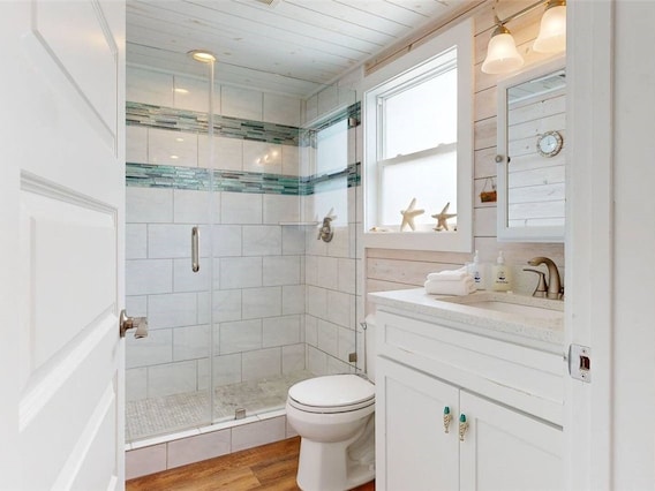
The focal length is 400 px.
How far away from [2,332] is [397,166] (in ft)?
7.14

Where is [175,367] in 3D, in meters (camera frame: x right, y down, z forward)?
(-1.07, 0.85, 2.77)

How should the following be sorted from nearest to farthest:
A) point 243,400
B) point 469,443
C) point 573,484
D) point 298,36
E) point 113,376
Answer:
point 573,484, point 113,376, point 469,443, point 298,36, point 243,400

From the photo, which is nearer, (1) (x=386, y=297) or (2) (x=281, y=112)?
(1) (x=386, y=297)

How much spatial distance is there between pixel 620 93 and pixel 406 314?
3.26ft

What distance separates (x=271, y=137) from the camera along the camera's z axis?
10.1 ft

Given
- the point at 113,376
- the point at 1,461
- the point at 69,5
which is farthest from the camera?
the point at 113,376

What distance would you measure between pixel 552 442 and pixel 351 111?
2.13 meters

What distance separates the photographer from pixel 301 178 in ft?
10.4

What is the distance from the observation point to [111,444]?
2.81 feet

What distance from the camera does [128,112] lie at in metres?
2.57

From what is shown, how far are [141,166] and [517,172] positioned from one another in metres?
2.28

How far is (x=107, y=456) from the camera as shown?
0.82 m

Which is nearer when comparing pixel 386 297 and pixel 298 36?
pixel 386 297

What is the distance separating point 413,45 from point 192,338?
2.35 metres

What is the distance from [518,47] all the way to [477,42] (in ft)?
0.74

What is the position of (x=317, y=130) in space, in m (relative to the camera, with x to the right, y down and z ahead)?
(-0.08, -0.87, 3.00)

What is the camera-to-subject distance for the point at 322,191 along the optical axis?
295cm

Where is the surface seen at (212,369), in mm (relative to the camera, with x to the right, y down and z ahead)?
(-825, 890, 2839)

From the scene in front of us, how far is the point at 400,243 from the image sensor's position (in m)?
2.17

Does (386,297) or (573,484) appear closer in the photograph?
(573,484)

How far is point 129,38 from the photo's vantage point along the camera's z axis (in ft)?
7.35

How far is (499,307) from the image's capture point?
63.3 inches
